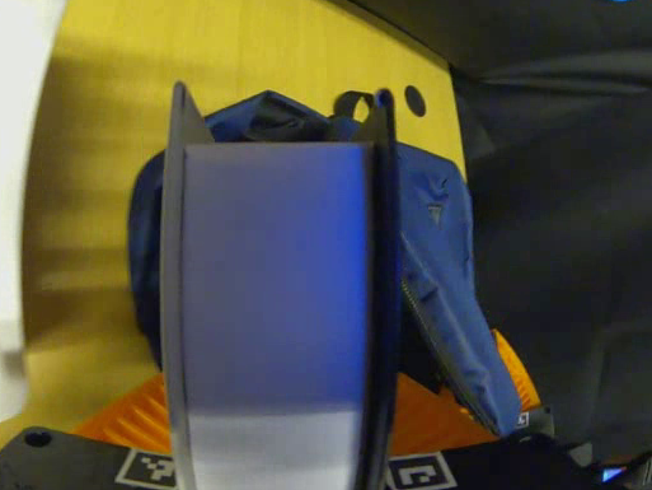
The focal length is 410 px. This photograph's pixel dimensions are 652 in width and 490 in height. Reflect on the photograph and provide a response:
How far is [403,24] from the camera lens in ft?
1.632

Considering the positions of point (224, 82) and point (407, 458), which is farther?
point (224, 82)

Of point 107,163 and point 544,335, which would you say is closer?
point 107,163

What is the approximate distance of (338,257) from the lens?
0.070 m

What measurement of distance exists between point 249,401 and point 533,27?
60.5 centimetres

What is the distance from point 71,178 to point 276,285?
0.270m

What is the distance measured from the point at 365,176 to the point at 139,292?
262 mm

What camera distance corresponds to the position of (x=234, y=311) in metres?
0.068

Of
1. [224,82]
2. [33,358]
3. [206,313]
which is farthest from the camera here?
[224,82]

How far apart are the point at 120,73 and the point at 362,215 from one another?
31.3 centimetres

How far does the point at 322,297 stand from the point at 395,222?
0.019 meters

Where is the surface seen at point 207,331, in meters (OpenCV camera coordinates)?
(-0.020, 0.017, 0.067)

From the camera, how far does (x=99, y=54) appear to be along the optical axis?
263 millimetres

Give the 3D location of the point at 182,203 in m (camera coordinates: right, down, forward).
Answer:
(-0.024, -0.008, 0.066)

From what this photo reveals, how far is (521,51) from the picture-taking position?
518 mm

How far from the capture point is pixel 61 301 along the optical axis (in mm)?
255

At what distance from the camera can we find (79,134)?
0.854 feet

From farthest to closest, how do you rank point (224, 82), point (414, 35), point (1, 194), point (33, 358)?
point (414, 35) → point (224, 82) → point (33, 358) → point (1, 194)

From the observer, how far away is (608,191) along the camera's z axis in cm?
68.5

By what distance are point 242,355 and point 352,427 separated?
28mm

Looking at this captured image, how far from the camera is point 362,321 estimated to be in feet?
0.233

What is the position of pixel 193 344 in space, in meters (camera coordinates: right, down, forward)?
(-0.023, 0.020, 0.067)

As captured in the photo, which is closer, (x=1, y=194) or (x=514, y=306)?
(x=1, y=194)
